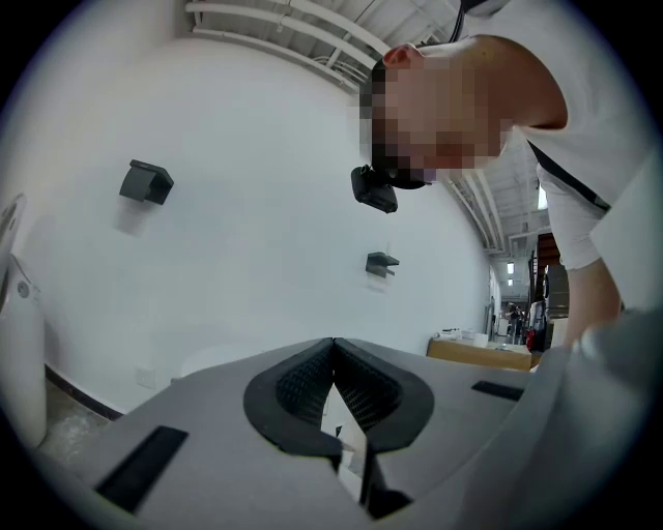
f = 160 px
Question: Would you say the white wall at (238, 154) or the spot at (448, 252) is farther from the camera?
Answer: The spot at (448, 252)

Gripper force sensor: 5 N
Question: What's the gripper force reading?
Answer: The gripper force reading is 5 N.

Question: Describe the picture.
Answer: A person wearing head-mounted gear leans over a gripper with black textured fingers, near a pale wall with two dark fixtures on it.

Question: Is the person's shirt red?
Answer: No, it's white.

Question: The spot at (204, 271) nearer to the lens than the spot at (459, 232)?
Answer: Yes

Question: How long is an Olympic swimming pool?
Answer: An Olympic swimming pool is 50 metres long.

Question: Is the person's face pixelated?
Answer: Yes, it's blurred out.

